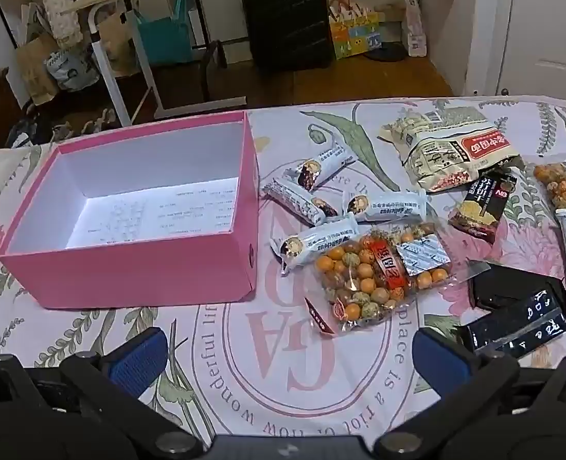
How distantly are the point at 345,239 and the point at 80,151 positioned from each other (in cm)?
38.4

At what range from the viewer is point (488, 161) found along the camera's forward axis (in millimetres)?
450

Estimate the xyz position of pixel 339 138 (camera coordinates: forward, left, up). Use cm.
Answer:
(56.9, -8.6, 14.0)

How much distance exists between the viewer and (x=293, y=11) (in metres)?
1.457

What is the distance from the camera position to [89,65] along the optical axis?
59.25 inches

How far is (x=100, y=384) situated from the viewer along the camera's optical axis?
77mm

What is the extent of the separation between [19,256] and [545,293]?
0.546 m

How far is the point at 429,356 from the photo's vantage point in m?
0.119

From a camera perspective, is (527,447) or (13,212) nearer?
(527,447)

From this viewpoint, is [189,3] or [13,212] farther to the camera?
[189,3]

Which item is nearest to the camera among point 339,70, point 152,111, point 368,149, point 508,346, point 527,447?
point 527,447

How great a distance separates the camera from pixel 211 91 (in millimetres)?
1639

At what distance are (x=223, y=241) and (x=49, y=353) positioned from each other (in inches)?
10.44

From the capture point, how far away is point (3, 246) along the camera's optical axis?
0.358 m

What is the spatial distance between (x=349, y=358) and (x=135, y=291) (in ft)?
0.766

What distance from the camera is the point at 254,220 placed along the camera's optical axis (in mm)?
452

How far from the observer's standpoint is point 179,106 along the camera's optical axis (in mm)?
1542

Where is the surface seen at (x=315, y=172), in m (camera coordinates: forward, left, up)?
(0.498, -0.043, 0.076)

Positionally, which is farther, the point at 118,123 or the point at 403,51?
the point at 403,51

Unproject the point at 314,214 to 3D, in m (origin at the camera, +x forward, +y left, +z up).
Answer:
(0.449, -0.037, 0.019)

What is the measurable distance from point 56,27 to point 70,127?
517 millimetres

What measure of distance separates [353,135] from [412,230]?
0.727 feet

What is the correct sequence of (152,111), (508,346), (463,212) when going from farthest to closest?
(152,111)
(463,212)
(508,346)
